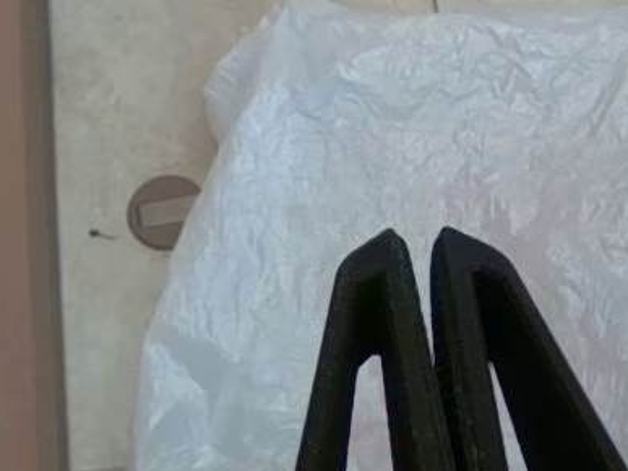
Q: Between the point at column 180, row 314 and the new bag at column 464, row 135, what's the distance (centimetres)? Return JSON.
A: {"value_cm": 21.2}
Q: Between the point at column 388, row 138 and the point at column 8, row 151, what's the distance (centimetres)? Return JSON.
A: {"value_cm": 23.4}
Q: Between the point at column 145, row 172 and the point at column 172, row 158, what's the distance (centimetres)? Return JSON.
A: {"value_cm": 2.3}
Q: Between the point at column 127, row 26 and the point at column 279, row 122, what's the distance (centimetres)? Return JSON.
A: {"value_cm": 21.7}
Q: Find the depth of the point at column 145, row 172. In centimetres, please. Return JSON.
A: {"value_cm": 76.3}
Q: what is distance of the point at column 172, row 158 to the camera
In centimetres, please. Return JSON.
A: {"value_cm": 76.9}
Q: Estimate how far from the lens the point at column 127, row 26 is. In centimetres, please. Return JSON.
A: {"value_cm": 82.5}
